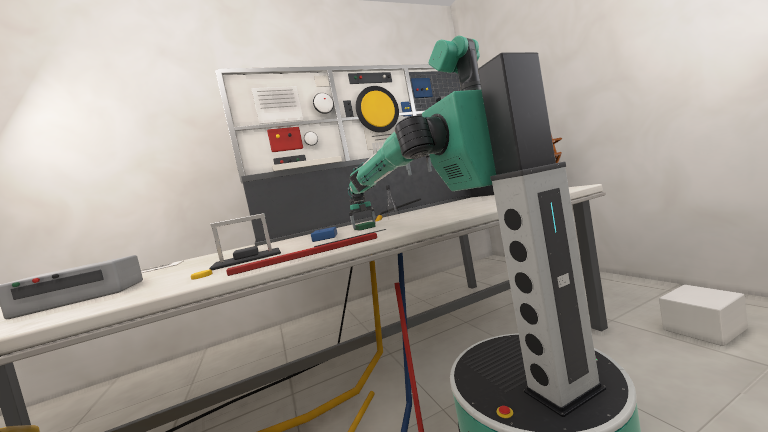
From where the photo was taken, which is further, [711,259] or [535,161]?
[711,259]

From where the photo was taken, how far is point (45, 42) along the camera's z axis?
7.197ft

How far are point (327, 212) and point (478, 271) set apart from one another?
1860mm

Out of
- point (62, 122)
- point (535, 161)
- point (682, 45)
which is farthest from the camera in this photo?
point (62, 122)

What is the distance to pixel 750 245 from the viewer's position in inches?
67.96

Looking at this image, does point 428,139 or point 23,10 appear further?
point 23,10

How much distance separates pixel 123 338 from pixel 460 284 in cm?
283.8

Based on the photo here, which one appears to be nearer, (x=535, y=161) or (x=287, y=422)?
(x=535, y=161)

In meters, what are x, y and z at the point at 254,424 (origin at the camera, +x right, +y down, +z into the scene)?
(-0.639, 1.029, 1.487)

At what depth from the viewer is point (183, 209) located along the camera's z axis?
2506mm

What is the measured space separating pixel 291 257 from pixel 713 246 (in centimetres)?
250.5

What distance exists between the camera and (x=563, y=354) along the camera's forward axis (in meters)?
0.872

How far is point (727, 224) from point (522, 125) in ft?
6.336

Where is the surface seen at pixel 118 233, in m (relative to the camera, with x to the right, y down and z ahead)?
(-2.064, 0.136, 2.342)

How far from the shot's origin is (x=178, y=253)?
98.01 inches

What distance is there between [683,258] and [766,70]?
113.5 centimetres

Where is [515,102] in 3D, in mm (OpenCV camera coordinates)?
(366, -316, 839)

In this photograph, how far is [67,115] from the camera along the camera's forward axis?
2236 millimetres

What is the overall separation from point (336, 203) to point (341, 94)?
830 millimetres

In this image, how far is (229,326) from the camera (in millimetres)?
2626

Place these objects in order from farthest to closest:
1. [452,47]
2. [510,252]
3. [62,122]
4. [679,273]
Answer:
[62,122]
[679,273]
[452,47]
[510,252]

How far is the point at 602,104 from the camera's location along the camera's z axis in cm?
227.3

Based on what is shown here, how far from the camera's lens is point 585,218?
1.645m
